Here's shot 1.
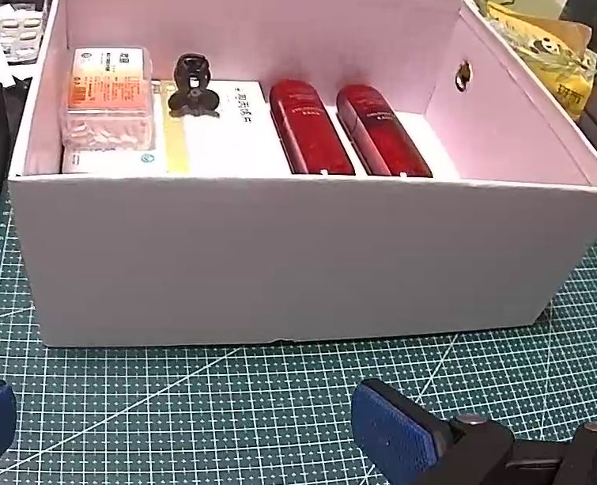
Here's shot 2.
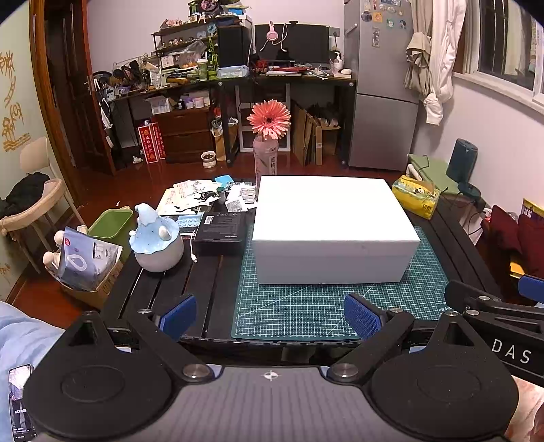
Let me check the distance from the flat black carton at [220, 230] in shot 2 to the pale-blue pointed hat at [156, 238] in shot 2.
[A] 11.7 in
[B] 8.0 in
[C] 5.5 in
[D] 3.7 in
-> C
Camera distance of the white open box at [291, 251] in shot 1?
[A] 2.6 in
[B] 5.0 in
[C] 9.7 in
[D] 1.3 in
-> C
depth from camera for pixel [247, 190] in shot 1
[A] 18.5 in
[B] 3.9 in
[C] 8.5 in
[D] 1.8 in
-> C
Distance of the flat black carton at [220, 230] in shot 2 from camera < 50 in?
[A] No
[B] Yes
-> B
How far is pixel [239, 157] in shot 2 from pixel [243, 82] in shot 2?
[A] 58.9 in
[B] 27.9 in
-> B
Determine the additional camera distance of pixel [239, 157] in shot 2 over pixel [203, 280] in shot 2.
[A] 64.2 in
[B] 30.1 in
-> A
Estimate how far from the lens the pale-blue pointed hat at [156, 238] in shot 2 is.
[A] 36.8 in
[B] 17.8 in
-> B
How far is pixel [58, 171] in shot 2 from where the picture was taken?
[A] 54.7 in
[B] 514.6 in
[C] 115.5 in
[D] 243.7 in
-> A
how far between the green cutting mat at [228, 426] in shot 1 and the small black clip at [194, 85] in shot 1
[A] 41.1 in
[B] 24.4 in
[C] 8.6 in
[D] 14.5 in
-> C
